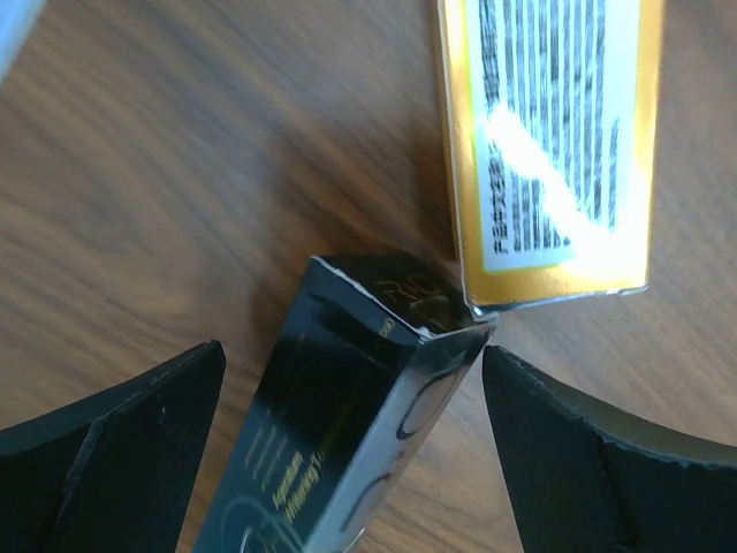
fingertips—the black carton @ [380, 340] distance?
about 0.047 meters
